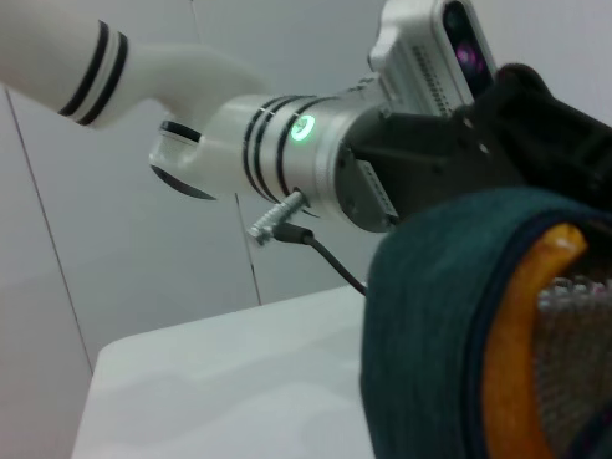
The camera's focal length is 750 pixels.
### What's the spatial distance between the point at (491,30) and the point at (121,258)? Answer in m. No need to be exact. Leave out the unit.
0.8

### Is it the point at (384,171) or the point at (180,311) that's closer to the camera?
point at (384,171)

### Of the point at (51,368) and the point at (491,30), which one is farther from the camera?
point at (51,368)

### Compute the depth of the point at (142,10) in camera coordinates. Answer in m. No need to be exact. Leave out the unit.
1.4

### What's the depth to the point at (70,409)? Answer in m. No need to be exact. Leave out the unit.
1.5

